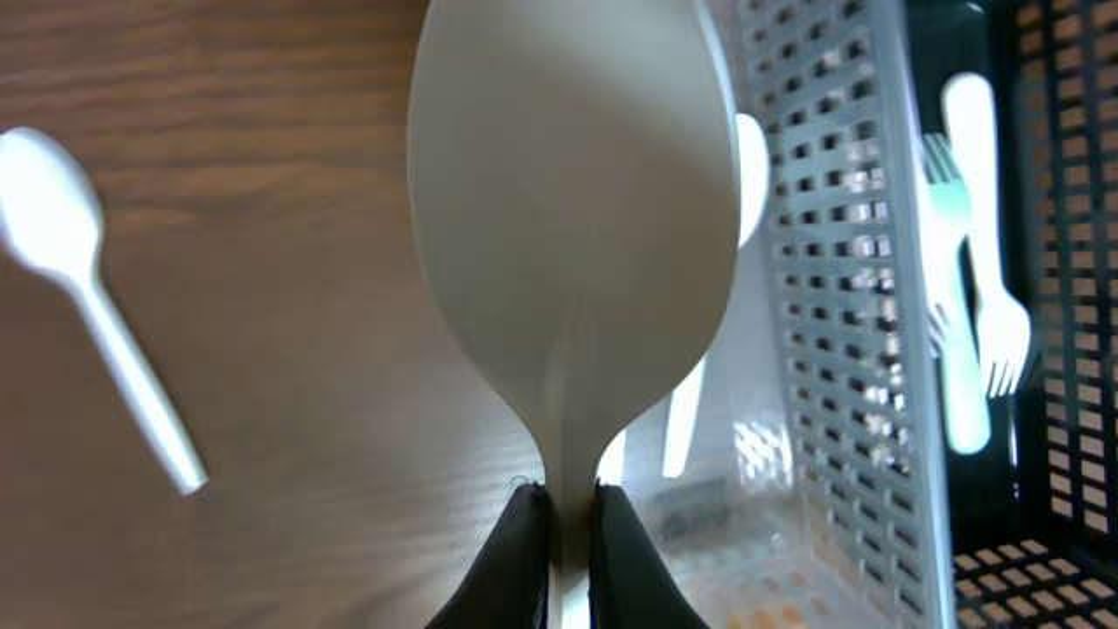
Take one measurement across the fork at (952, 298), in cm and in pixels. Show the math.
Real size ≈ 16.0 cm
Edges: (937, 135), (967, 452)
Size in the image = √((967 − 937)² + (452 − 135)²) = 318 px
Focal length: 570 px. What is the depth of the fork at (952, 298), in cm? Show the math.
Distance from the camera = focal length × real size / size in the image = 570 × 16.0 / 318 = 28.7 cm
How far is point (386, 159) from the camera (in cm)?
25.0
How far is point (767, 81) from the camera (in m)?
0.240
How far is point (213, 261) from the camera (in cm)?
24.8
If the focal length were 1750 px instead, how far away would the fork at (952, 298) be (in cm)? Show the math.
Distance from the camera = focal length × real size / size in the image = 1750 × 16.0 / 318 = 88.1 cm
